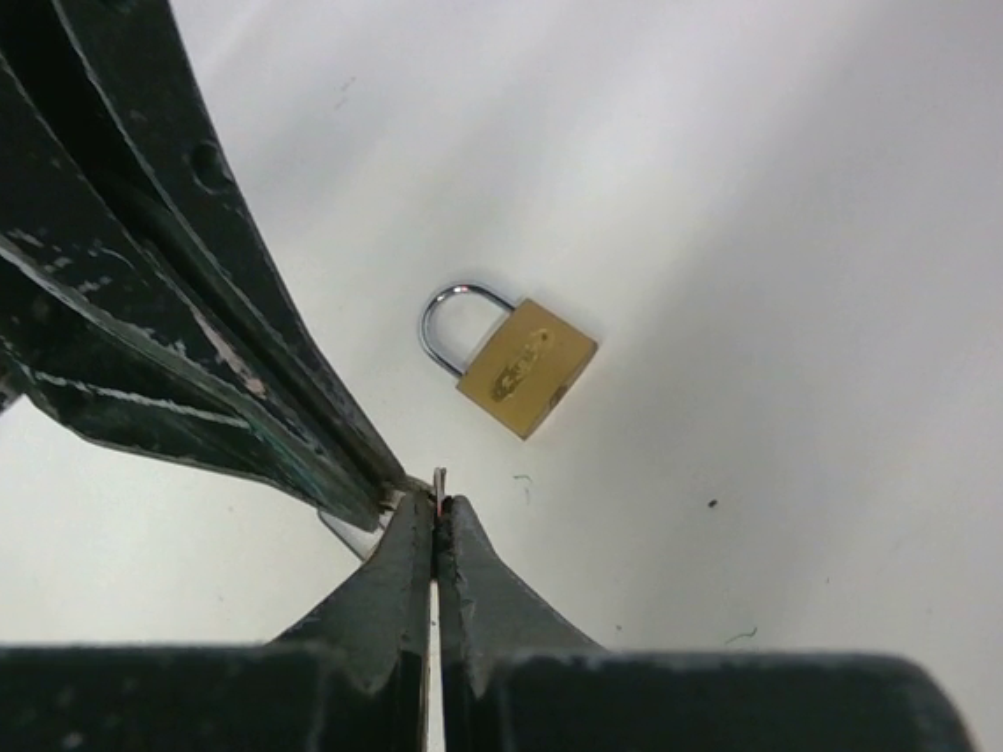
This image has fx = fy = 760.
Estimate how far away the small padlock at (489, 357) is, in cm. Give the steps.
Actual size ≈ 6.5 cm
Edges: (463, 392), (533, 301)
Apparent size = sqrt((533 - 463)^2 + (392 - 301)^2) = 115 px
Distance from the camera = focal length * actual size / apparent size = 760 * 6.5 / 115 = 43.0 cm
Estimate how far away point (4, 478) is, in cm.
51.7
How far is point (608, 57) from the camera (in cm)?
48.2
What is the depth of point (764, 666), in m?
0.03
